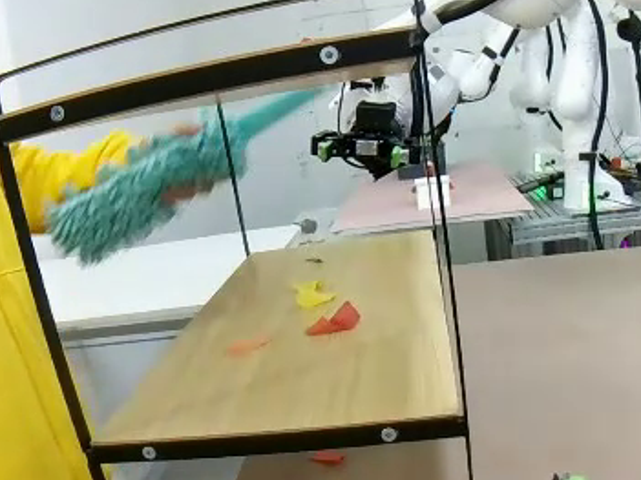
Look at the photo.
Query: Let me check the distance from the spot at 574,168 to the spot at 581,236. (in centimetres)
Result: 20.8cm.
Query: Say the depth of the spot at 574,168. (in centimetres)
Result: 192.4cm.
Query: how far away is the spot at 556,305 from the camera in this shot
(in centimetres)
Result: 85.7cm.
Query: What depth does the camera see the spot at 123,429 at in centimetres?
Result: 34.5cm.
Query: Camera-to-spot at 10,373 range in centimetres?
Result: 52.0cm.
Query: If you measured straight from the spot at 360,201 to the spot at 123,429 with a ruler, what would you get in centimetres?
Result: 198.0cm.
